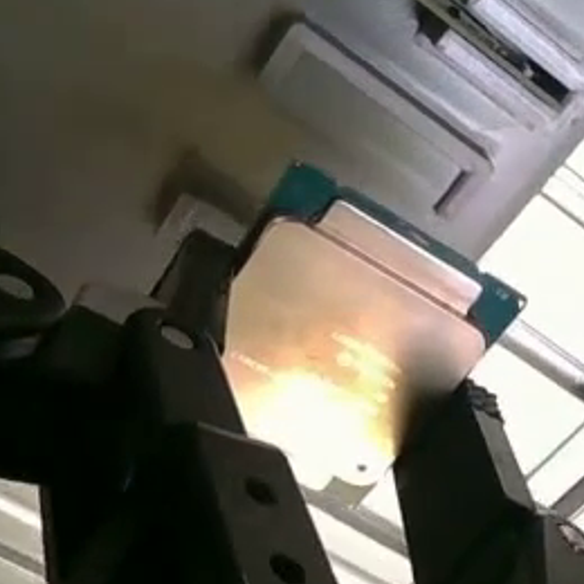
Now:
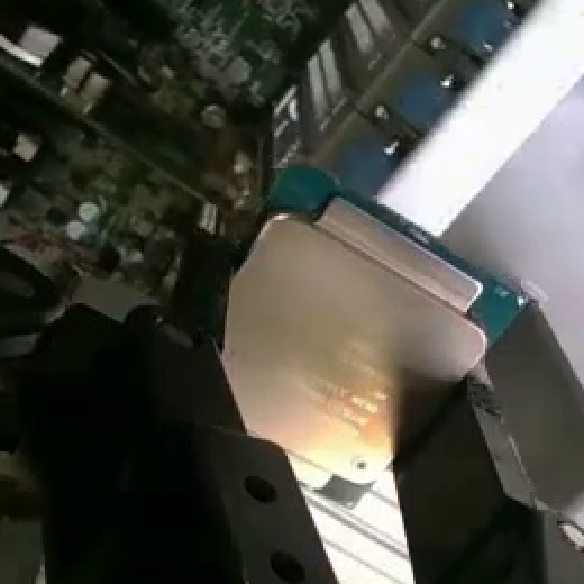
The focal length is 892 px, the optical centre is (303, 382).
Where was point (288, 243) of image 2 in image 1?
moved
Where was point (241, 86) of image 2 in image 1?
out of view
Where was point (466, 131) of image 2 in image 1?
out of view
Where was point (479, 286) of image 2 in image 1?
moved
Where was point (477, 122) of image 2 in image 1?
out of view
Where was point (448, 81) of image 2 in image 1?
out of view
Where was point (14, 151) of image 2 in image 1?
out of view
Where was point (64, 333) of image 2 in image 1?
on the gripper
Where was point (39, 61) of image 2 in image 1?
out of view
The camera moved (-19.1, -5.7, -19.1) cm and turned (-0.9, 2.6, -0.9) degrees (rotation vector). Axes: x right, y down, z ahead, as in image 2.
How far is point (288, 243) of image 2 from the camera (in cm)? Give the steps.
Same point in image 1: it moved, so can't triangulate
Estimated depth ≈ 13.7 cm
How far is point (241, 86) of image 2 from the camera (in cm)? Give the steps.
Same point in image 1: out of view, so can't triangulate
Estimated depth ≈ 31.9 cm
